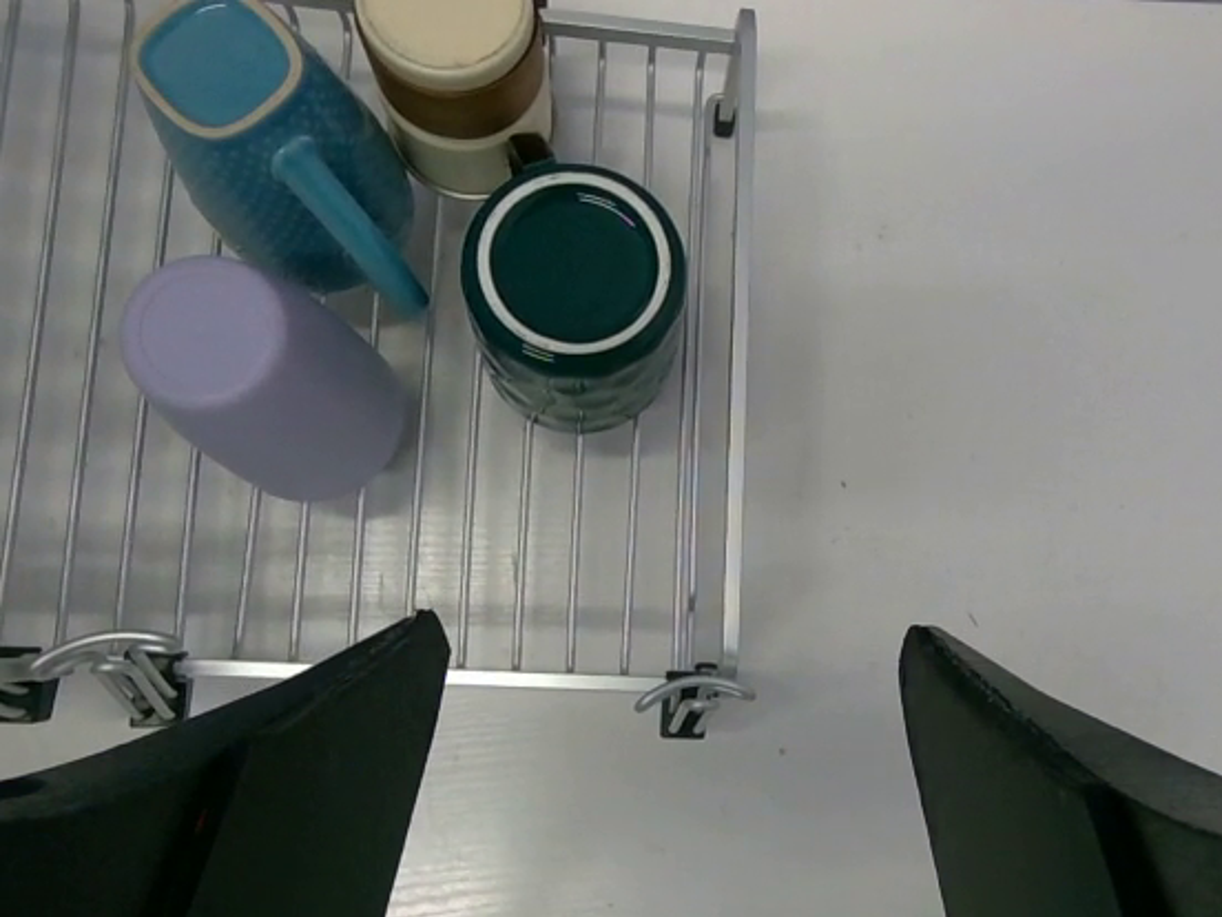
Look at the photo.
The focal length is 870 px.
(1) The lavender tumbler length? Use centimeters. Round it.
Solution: 12 cm.
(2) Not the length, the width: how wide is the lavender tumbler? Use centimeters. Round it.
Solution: 6 cm.
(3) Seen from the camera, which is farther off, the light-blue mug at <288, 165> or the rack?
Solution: The rack.
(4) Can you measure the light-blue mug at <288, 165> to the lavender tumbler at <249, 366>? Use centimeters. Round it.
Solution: 8 cm.
